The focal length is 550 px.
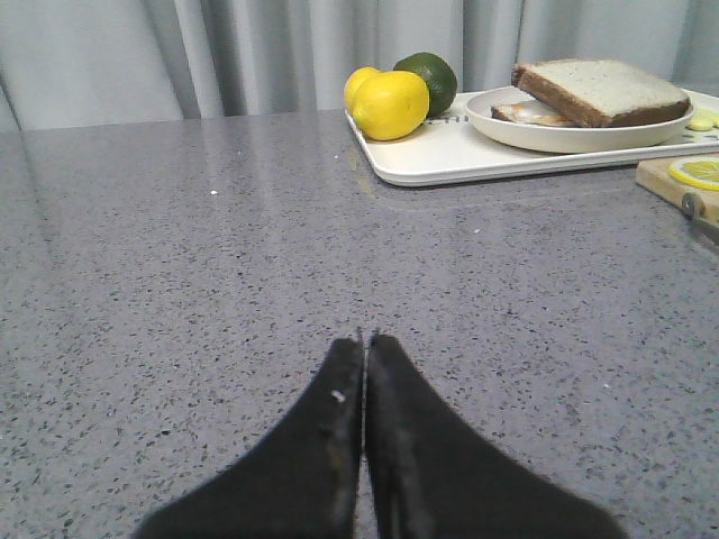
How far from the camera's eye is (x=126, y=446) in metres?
0.201

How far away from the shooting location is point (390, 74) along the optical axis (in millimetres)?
525

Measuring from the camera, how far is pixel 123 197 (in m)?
0.442

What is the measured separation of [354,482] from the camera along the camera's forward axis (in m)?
0.085

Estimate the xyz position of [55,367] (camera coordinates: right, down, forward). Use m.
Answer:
(-0.135, 0.055, 0.246)

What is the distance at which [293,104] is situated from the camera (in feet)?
2.389

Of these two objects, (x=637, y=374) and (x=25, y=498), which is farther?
(x=637, y=374)

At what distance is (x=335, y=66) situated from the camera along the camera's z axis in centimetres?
67.7

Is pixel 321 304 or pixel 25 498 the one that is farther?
pixel 321 304

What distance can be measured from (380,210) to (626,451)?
0.230 meters

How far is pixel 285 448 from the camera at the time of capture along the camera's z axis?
0.247 feet

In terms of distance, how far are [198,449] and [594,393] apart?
149mm

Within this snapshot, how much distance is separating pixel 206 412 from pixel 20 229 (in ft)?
0.868

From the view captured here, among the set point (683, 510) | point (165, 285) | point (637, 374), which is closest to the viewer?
point (683, 510)

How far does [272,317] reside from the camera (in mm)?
271

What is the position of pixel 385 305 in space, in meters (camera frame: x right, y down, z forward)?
(0.013, 0.030, 0.272)

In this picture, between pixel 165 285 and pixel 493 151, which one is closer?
pixel 165 285

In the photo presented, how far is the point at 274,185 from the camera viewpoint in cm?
44.6

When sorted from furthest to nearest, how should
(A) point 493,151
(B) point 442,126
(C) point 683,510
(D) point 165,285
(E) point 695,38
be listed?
(E) point 695,38
(B) point 442,126
(A) point 493,151
(D) point 165,285
(C) point 683,510

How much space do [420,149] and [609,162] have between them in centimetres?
15.8

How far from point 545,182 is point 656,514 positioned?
28.8 centimetres

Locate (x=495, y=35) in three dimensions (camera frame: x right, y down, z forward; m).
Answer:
(0.167, -0.258, 0.683)

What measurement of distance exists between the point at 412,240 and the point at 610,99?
0.247m
